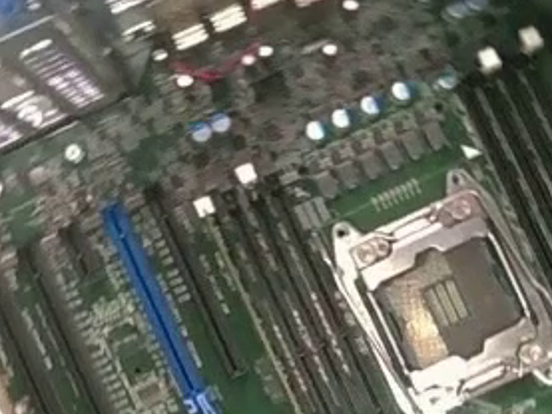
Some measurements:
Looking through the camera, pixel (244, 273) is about 344 millimetres away.
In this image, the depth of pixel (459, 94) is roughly 349 millimetres.
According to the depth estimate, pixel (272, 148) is 349 millimetres from the camera.
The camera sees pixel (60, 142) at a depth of 352 millimetres.
